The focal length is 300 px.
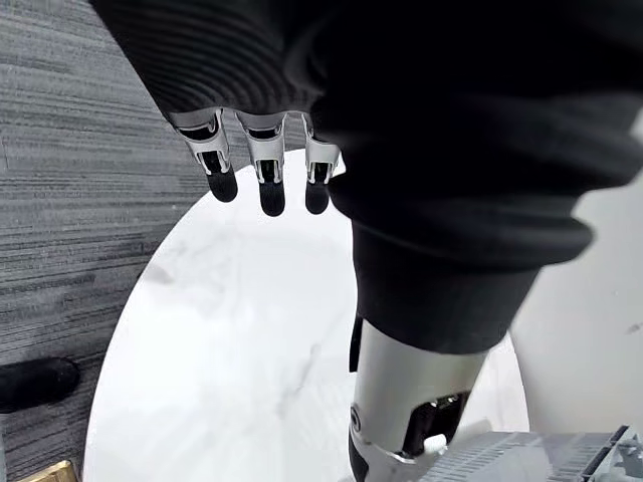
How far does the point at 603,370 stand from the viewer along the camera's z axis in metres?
0.589

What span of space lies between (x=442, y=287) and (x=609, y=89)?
40mm

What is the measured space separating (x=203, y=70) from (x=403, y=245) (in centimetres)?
6.2

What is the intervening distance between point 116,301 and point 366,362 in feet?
2.039

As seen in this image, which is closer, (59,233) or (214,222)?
(214,222)

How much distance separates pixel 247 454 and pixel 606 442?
34.3 centimetres

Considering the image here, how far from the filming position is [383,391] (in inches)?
3.17

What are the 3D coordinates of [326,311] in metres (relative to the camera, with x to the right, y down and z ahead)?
(-0.005, 0.068, 0.344)

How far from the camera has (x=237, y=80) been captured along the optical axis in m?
0.074

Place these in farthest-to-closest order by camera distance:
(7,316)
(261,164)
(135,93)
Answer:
(135,93)
(7,316)
(261,164)

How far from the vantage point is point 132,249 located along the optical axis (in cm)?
58.7

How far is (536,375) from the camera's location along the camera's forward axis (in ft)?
2.257

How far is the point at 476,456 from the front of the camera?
13.22 inches

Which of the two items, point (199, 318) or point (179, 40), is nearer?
point (179, 40)

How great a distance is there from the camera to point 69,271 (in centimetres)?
52.7

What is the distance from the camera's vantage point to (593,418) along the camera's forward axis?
613 mm

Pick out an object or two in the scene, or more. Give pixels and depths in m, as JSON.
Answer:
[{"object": "table", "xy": [251, 330], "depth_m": 0.284}]

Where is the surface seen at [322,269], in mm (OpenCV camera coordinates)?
(-9, 21, 355)
